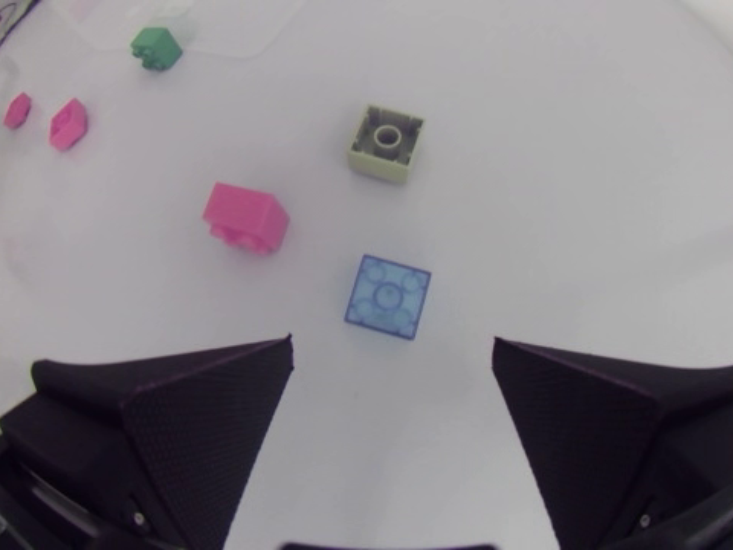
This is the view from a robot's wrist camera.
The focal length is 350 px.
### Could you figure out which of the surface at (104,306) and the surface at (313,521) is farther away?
the surface at (104,306)

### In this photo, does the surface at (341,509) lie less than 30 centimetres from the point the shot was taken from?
yep

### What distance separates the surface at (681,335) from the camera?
approx. 15.4 centimetres

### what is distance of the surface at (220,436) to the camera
approx. 6.7 centimetres

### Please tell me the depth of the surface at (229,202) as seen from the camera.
approx. 14.6 centimetres

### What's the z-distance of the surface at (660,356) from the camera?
approx. 15.3 centimetres

